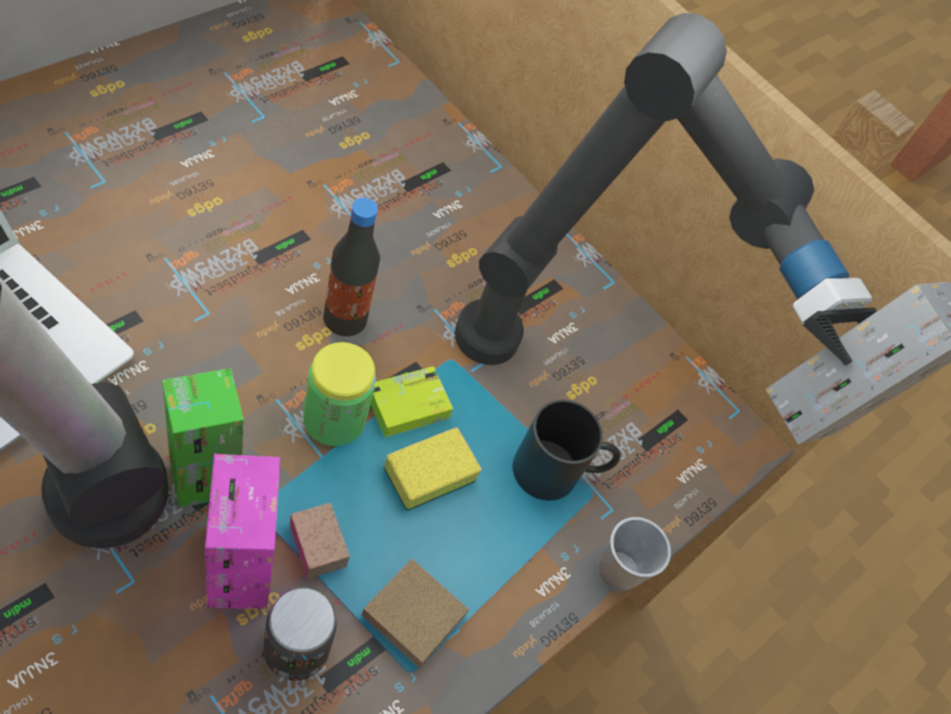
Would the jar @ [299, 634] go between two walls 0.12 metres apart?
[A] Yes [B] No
A
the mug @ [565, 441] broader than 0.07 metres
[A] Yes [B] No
A
